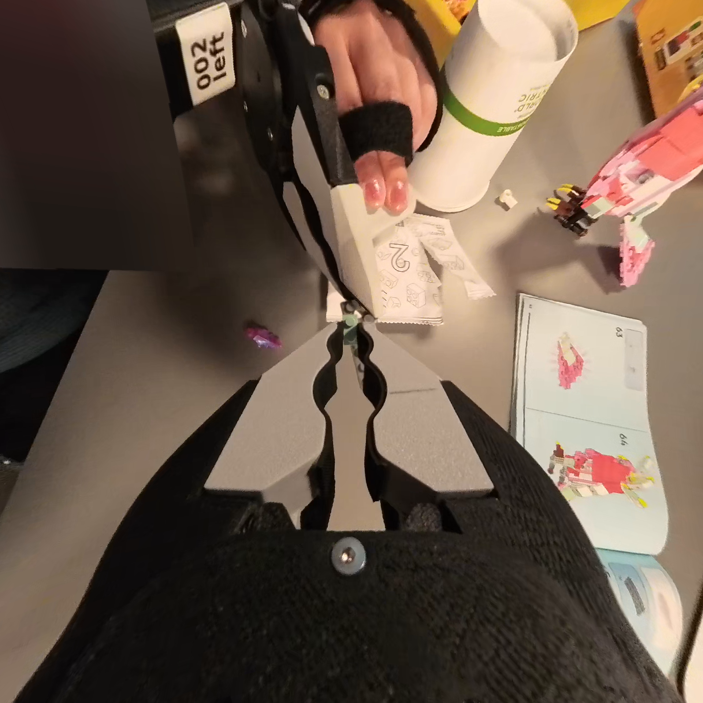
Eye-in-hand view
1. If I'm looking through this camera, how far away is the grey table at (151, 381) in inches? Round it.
8 in
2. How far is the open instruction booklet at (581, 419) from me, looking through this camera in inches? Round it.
10 in
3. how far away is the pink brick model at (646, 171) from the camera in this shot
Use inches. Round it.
8 in
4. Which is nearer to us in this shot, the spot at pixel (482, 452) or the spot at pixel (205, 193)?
the spot at pixel (482, 452)
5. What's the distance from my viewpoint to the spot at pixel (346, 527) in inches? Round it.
8 in
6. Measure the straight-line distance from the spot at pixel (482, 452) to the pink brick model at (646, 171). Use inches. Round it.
11 in
